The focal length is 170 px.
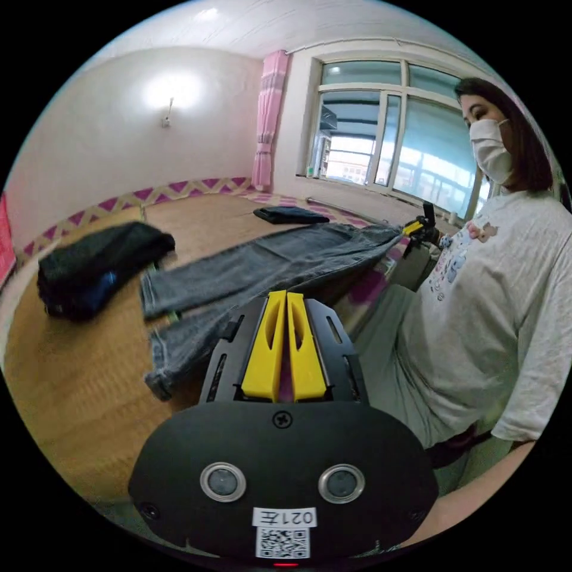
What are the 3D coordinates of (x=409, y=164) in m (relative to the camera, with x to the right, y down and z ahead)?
(1.134, -1.196, 1.056)

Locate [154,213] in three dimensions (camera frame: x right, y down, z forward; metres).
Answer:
(-1.118, -0.648, 1.035)

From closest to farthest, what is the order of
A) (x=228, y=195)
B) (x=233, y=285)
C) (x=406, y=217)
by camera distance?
(x=233, y=285) → (x=406, y=217) → (x=228, y=195)

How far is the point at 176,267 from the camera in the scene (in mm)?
440

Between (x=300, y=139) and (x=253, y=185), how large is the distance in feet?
3.031

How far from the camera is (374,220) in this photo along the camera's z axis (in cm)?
135.9

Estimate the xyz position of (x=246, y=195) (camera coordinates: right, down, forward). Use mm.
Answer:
(-508, -1159, 1804)

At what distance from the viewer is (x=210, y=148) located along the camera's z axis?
1.463 metres

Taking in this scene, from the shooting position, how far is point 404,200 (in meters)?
1.208

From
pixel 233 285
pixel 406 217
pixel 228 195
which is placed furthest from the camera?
pixel 228 195

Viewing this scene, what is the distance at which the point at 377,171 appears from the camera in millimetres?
1294

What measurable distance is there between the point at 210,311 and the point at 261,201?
1.539 meters

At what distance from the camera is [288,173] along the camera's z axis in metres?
1.795

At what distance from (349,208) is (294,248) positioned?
50.18 inches

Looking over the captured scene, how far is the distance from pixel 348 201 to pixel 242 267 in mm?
1526

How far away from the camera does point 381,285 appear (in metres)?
0.543

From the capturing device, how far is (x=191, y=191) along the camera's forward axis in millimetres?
1643

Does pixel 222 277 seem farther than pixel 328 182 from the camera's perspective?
No

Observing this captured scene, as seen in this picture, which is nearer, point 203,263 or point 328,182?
point 203,263

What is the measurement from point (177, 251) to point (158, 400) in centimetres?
51.6

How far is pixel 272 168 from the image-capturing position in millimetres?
1902

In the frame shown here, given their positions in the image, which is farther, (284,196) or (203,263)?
(284,196)

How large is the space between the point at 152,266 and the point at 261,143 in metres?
2.145
